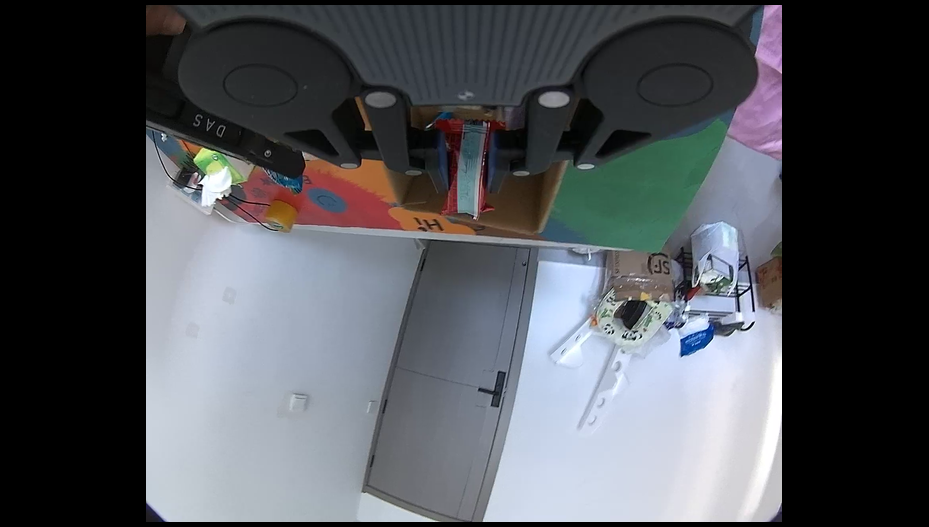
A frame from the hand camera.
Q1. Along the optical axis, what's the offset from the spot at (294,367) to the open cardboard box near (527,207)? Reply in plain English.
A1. About -79.0cm.

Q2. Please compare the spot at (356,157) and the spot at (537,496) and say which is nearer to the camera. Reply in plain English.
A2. That's the spot at (356,157).

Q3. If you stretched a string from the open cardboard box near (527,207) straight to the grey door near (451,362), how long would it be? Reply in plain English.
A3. Around 171.7cm.

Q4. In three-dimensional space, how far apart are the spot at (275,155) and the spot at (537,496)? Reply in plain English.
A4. That's roughly 198.4cm.

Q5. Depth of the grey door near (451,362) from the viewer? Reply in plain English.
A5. Its depth is about 184.7cm.

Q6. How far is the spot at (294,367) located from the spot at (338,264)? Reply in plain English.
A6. Approximately 54.6cm.

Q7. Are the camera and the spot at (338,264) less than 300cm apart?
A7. Yes.

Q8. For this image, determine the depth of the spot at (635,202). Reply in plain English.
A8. Looks like 35.7cm.

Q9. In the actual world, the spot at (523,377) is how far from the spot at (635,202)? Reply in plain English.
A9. About 156.4cm, straight-line.

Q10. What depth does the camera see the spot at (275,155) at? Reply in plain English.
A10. The depth is 15.4cm.

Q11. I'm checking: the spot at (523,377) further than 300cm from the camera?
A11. No.

